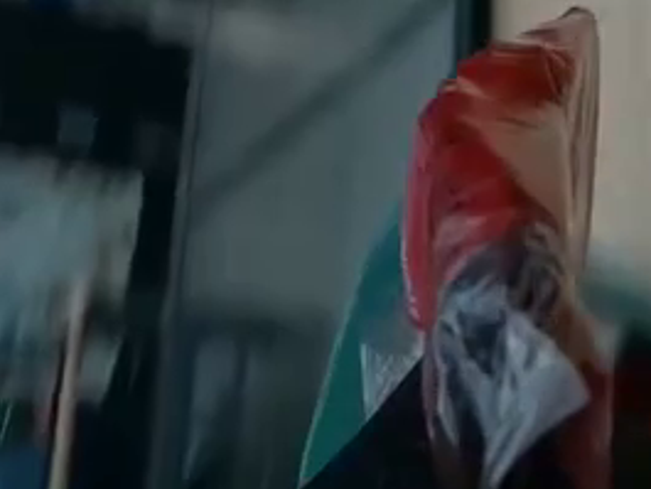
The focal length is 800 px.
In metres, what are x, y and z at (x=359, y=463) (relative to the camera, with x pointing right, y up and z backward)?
(0.003, -0.020, -0.071)

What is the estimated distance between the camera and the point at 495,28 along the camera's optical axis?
1.657 ft

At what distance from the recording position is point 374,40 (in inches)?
110.67

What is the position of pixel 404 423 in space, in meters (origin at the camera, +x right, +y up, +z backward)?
(0.008, -0.018, -0.079)

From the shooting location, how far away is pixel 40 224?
378.9 centimetres

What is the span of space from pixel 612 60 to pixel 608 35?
0.053 ft

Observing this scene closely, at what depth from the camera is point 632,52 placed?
0.38 meters

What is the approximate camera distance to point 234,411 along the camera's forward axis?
3.25 metres

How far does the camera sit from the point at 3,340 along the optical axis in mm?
3674

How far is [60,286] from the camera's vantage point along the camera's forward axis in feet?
12.37

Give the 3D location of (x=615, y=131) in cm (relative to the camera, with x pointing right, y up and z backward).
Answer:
(14.3, 5.5, -37.7)

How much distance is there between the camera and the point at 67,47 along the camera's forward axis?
392.0 cm

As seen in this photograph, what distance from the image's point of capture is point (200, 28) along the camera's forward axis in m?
4.06
